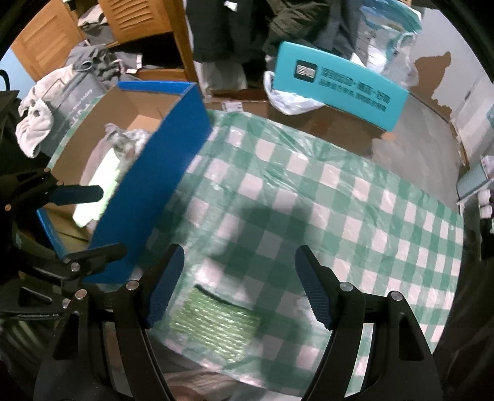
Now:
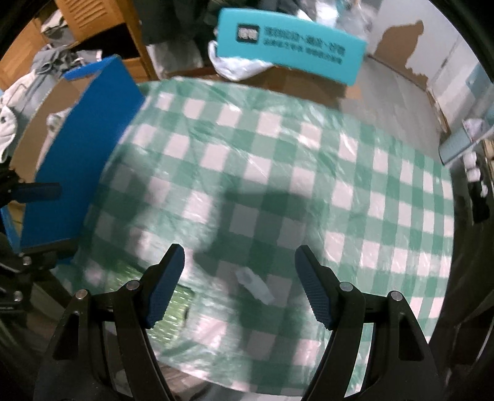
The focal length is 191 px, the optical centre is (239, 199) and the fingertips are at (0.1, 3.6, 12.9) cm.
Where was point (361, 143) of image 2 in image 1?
[398, 199]
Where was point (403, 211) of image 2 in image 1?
[421, 254]
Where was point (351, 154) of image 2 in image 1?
[390, 207]
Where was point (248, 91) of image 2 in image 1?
[313, 140]
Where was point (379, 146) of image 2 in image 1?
[411, 199]
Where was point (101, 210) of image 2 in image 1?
[171, 238]
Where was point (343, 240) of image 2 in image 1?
[375, 277]
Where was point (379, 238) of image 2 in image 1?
[400, 276]
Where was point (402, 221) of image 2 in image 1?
[419, 263]
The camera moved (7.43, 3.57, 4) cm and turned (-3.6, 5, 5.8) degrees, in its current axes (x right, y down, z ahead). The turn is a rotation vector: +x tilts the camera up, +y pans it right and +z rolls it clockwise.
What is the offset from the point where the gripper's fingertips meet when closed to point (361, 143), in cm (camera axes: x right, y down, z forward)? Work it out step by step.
Same point in image 1: (398, 199)
Lens distortion: too large to triangulate
Estimated depth ≈ 23.0 cm
Right of the camera ≈ 18.0 cm
Down from the camera ≈ -8.2 cm
From the fingertips = (right, down, depth) − fingertips = (18.0, -8.2, 23.0) − (0.1, 3.6, 12.9) = (17.9, -11.8, 10.1) cm
Would closing now pinch that exact spot? no
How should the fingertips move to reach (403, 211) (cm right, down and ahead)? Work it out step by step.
Same point in image 1: (421, 254)
Lens distortion: too large to triangulate
Estimated depth ≈ 20.8 cm
Right of the camera ≈ 24.7 cm
Down from the camera ≈ 1.7 cm
From the fingertips = (right, down, depth) − fingertips = (24.7, 1.7, 20.8) − (0.1, 3.6, 12.9) = (24.6, -1.9, 7.9) cm
Would closing now pinch that exact spot? no
